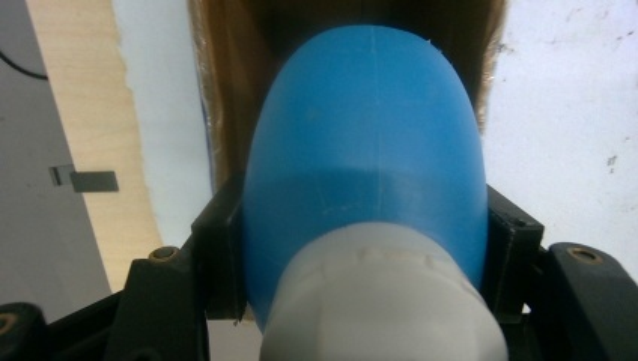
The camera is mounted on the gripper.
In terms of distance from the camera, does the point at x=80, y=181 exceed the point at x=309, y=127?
Yep.

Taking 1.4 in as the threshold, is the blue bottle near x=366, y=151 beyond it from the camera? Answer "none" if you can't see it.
Yep.

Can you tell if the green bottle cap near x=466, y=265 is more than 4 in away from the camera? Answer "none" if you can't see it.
none

